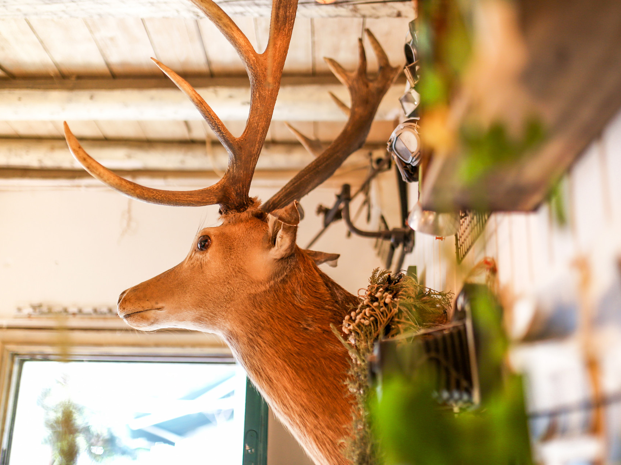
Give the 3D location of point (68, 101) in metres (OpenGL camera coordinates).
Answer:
(-1.18, 0.64, -2.44)

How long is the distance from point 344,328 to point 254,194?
7.55 ft

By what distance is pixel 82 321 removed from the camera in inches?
120

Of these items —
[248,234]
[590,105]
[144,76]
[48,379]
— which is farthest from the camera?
[48,379]

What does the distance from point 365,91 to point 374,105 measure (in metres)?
0.07

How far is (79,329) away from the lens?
304 cm

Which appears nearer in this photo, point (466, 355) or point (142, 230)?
point (466, 355)

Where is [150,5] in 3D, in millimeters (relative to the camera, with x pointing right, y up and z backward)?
(-601, 850, -1872)

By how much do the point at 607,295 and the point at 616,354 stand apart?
0.17 feet

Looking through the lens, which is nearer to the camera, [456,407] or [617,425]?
[617,425]

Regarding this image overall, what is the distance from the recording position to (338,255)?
1.52 m

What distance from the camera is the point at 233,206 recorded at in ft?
4.65

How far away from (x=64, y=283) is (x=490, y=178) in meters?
3.28

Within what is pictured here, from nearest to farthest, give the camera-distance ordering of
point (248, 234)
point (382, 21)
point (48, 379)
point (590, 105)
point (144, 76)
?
point (590, 105), point (248, 234), point (382, 21), point (144, 76), point (48, 379)

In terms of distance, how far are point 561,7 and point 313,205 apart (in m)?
2.95

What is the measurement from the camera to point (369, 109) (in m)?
1.76

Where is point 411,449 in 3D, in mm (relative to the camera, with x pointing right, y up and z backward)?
(57, -122, -280)

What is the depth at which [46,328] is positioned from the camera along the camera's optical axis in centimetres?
309

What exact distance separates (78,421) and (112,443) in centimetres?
28

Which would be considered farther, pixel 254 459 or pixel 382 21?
pixel 254 459

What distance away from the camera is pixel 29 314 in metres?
3.09

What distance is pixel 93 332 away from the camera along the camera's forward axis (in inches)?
120

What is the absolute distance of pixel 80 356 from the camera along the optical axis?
3.07 meters
